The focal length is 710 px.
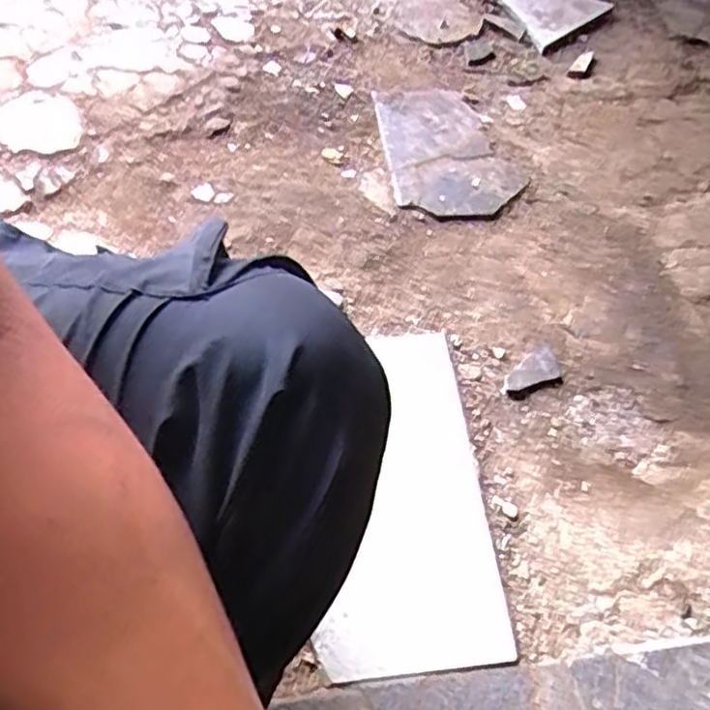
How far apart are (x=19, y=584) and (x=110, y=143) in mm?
576

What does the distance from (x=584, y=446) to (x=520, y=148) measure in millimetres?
355

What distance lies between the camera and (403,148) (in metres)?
0.76

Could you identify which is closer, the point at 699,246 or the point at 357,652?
the point at 357,652

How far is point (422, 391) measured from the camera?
0.57 meters

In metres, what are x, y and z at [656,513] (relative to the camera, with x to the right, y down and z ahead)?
(0.228, 0.120, 0.539)

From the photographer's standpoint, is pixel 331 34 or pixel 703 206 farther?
pixel 331 34

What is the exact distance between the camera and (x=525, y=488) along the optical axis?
545mm

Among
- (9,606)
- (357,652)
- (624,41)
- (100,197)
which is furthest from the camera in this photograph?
(624,41)

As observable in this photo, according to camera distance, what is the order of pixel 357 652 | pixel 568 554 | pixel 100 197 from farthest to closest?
pixel 100 197 → pixel 568 554 → pixel 357 652

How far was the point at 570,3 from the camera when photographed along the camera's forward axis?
2.760 feet

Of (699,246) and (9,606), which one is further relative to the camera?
(699,246)

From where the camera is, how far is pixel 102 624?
21.7cm

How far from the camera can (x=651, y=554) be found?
52.0 cm

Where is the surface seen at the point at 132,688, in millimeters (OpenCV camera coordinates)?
(-68, 102, 219)

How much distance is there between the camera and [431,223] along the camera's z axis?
695 mm

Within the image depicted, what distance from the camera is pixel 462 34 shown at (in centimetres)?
84.6

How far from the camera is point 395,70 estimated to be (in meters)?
0.83

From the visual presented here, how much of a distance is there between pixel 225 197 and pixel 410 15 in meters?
0.36

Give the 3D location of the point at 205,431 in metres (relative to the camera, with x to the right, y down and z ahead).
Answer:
(-0.056, 0.029, 0.265)

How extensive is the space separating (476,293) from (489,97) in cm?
27.9

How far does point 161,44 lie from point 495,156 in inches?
15.20

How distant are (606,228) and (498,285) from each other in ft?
0.47
